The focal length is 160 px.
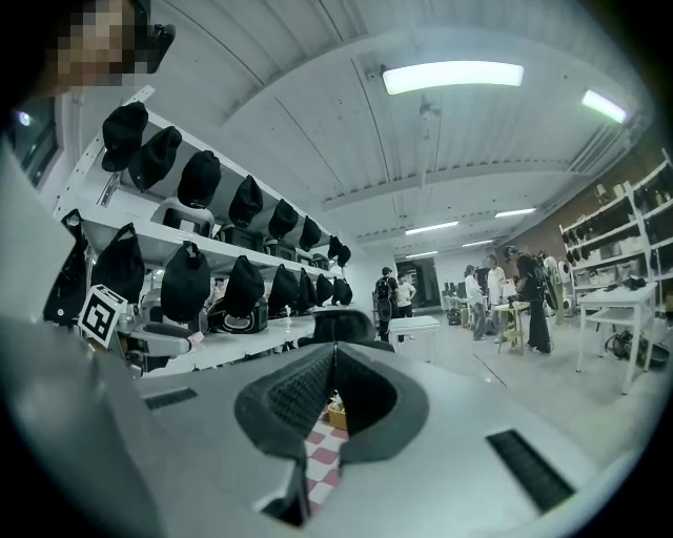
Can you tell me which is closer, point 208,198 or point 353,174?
point 208,198

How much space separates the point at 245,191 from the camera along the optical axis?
0.606 meters

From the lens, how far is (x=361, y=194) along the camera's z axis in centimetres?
239.0

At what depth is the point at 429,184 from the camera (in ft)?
6.504

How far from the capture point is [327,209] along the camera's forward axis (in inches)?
103.13

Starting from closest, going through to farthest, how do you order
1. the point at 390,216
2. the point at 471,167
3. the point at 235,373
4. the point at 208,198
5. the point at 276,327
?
1. the point at 235,373
2. the point at 208,198
3. the point at 276,327
4. the point at 471,167
5. the point at 390,216

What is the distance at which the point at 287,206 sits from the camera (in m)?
0.883

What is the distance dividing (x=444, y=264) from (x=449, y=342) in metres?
2.294

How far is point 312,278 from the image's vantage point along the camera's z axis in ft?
4.071

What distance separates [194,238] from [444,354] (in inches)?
127.51

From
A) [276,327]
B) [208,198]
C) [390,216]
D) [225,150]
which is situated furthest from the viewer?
[390,216]

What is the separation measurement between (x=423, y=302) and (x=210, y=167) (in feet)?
16.310

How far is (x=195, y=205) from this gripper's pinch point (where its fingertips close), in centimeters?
67.4

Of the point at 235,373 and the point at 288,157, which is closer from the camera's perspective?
the point at 235,373

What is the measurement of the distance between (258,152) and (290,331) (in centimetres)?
192.3

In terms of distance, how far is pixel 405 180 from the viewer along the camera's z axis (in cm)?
211.6

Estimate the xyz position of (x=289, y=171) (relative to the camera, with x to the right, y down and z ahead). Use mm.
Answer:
(-633, -1272, 1887)

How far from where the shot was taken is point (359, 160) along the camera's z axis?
1.815 meters

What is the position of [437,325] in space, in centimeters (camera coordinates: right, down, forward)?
(117.6, 68.5, 159.6)

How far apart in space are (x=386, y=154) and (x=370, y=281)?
3293 millimetres

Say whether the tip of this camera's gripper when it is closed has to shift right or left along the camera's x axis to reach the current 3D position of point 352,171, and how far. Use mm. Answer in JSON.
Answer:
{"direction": "right", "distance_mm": 228}

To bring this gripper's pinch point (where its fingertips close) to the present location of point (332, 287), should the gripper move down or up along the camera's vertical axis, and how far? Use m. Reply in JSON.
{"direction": "down", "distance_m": 0.109}

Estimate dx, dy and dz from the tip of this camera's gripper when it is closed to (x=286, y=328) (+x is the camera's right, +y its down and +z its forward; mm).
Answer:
(-324, 354, 866)

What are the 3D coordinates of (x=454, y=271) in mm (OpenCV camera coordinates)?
(3382, 148, 3925)

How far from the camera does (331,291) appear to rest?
1.197 metres

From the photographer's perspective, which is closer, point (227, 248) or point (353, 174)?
point (227, 248)

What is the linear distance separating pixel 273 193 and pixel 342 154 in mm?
1333
